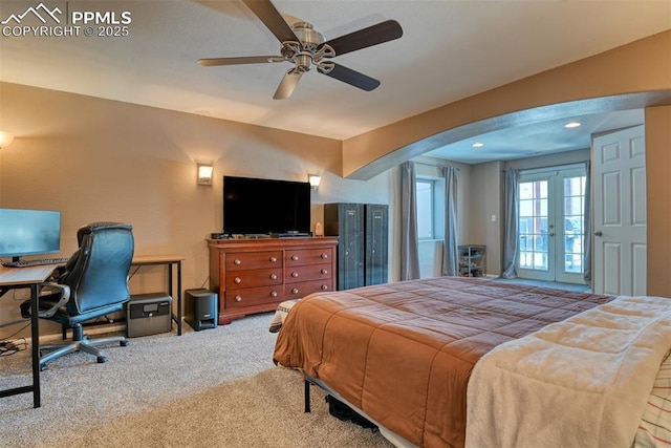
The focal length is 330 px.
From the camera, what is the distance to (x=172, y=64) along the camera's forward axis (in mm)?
2777

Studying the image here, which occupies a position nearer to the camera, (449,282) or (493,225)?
(449,282)

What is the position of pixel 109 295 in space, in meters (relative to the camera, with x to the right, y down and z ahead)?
(-1.90, 0.60, 2.76)

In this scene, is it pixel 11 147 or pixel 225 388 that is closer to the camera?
pixel 225 388

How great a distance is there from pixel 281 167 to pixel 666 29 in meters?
3.90

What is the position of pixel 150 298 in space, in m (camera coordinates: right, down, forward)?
(-1.90, 0.76, 3.37)

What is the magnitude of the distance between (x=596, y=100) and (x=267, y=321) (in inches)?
149

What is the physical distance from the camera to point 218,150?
13.7ft

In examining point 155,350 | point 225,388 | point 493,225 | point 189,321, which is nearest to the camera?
point 225,388

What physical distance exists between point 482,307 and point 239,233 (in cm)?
310

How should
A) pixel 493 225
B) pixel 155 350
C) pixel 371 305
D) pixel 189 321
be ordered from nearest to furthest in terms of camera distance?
pixel 371 305, pixel 155 350, pixel 189 321, pixel 493 225

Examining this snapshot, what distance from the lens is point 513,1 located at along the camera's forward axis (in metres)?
2.00

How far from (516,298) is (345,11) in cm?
212

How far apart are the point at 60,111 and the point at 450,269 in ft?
20.5

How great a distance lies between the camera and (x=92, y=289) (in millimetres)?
2609

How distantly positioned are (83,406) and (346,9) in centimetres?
296

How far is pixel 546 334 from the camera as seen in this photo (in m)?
1.27

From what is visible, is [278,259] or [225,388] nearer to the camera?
[225,388]

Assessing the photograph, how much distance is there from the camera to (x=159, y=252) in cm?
377

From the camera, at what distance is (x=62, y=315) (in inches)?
101

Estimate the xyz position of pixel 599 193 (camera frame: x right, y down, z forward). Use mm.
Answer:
(3155, -364, 3936)

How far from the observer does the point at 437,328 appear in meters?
1.39

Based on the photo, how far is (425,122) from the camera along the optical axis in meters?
3.94
